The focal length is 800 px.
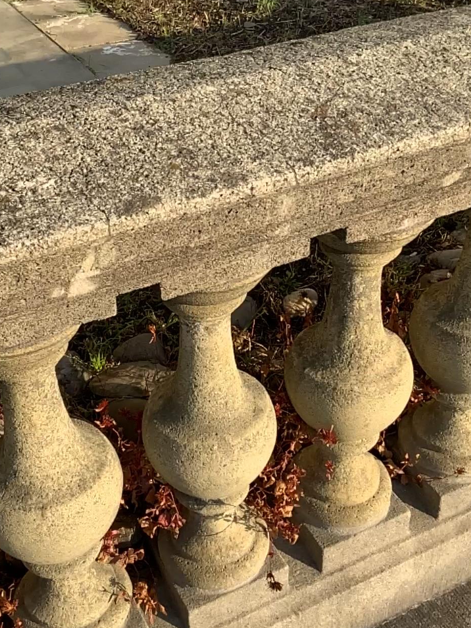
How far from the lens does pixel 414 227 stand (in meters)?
1.11

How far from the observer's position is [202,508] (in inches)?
50.7

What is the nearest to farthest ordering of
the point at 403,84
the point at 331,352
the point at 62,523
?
the point at 403,84
the point at 62,523
the point at 331,352

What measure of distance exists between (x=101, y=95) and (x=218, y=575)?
31.5 inches

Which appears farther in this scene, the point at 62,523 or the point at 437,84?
the point at 62,523

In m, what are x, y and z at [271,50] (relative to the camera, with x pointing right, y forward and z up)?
(0.04, 1.00, 0.33)

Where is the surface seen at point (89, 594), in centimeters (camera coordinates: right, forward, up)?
(-22, 122, -43)

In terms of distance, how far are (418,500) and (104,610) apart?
0.60 metres

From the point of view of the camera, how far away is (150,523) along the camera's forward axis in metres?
1.41

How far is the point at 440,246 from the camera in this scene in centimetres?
205

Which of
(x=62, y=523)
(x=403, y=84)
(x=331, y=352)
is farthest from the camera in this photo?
(x=331, y=352)

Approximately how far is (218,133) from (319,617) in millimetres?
969

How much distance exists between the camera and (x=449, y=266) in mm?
1963

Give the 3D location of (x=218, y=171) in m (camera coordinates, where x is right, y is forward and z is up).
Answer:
(-0.02, 0.79, 0.14)

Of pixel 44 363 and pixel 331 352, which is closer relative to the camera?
pixel 44 363

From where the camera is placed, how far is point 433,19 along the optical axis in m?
1.09

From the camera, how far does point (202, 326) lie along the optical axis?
3.54 feet

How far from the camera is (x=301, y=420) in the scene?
131 cm

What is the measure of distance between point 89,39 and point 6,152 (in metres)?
3.18

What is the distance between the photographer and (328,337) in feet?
4.11

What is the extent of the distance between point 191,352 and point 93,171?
39cm

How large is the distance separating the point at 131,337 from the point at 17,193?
106 centimetres
